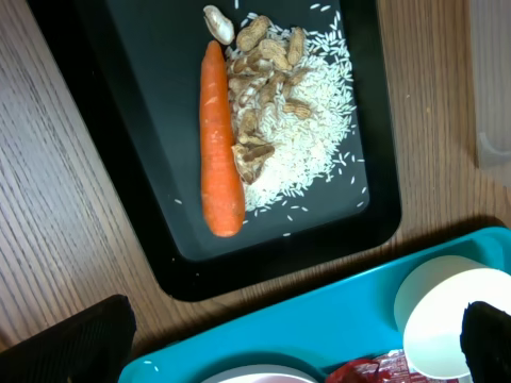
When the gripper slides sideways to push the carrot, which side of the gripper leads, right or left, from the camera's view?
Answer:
left
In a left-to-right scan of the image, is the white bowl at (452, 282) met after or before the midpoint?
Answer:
after
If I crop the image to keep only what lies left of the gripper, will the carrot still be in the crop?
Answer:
yes
